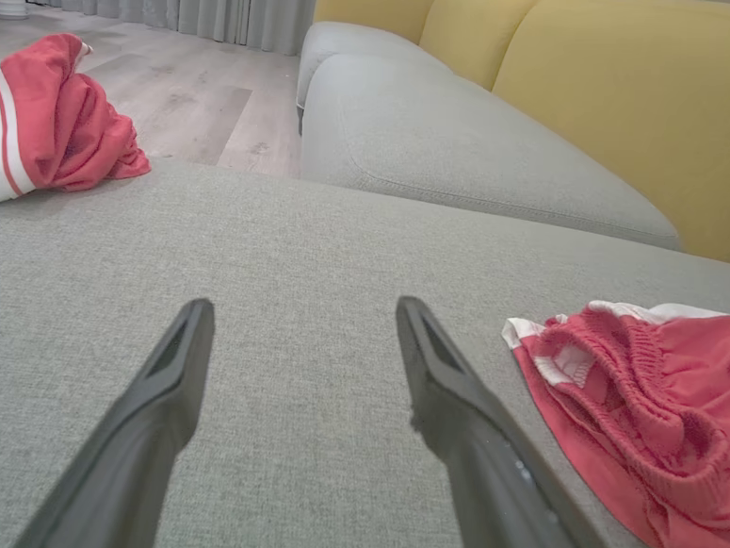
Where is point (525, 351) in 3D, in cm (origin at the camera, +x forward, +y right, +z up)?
(27.5, 9.0, -4.4)

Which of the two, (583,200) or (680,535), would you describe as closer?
(680,535)

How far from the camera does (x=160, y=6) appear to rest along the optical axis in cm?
319.7

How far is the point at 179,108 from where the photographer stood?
1.744m

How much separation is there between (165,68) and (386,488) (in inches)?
101.13

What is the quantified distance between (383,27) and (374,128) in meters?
2.204

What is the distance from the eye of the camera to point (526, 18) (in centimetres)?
152.8

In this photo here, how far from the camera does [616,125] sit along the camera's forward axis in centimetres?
103.4

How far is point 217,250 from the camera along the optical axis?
0.295 m

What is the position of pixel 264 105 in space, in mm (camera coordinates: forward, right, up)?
(2081, -465, 782)

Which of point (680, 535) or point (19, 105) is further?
point (19, 105)

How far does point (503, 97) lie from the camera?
1.569m

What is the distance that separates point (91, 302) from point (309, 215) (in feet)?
0.621

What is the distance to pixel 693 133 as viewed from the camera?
0.849 meters

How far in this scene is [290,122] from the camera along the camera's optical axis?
194.5 centimetres

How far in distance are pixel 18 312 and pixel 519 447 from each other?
241 mm

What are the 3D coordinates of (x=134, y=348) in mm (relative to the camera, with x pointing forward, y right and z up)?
(211, -112, -36)

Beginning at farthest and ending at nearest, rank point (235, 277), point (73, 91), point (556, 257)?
1. point (556, 257)
2. point (73, 91)
3. point (235, 277)

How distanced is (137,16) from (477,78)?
9.208 ft

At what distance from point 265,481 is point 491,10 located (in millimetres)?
2002

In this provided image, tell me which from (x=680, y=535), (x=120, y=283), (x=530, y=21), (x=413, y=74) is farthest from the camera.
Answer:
(x=530, y=21)

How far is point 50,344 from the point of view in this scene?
0.653 ft

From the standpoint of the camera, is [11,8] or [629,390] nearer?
[629,390]
